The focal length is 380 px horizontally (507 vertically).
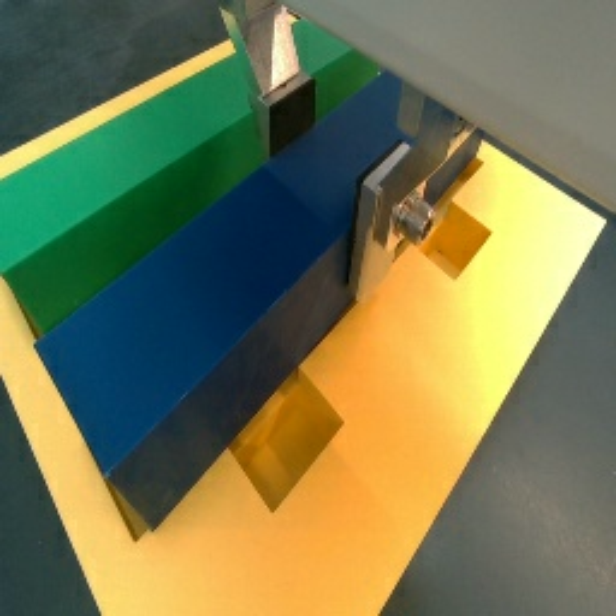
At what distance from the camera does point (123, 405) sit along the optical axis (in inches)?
3.41

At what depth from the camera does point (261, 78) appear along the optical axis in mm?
124

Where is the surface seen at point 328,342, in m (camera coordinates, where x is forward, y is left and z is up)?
(0.143, -0.010, -0.009)

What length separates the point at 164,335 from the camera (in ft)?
0.32

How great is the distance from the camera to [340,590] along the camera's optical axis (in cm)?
10.5

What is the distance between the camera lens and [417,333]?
14.7cm

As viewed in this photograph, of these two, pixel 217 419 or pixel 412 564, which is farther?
pixel 412 564

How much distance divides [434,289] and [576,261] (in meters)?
0.07

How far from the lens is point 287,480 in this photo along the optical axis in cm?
14.4

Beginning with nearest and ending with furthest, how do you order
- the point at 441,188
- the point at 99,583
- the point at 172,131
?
the point at 99,583 < the point at 172,131 < the point at 441,188

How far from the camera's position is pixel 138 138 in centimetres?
15.4

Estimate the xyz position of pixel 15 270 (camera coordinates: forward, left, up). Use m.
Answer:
(0.124, 0.094, 0.010)

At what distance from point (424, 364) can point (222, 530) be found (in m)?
0.08

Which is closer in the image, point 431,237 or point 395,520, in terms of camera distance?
point 395,520

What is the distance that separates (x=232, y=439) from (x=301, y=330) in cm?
3.5

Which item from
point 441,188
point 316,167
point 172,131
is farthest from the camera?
point 441,188

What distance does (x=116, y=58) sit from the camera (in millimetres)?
293

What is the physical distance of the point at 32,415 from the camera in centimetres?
12.8

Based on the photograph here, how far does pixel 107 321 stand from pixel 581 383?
0.739 ft

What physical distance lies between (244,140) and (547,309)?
140 millimetres

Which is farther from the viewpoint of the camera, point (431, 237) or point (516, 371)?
point (431, 237)

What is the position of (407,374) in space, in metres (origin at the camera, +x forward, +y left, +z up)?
(0.138, -0.039, -0.017)
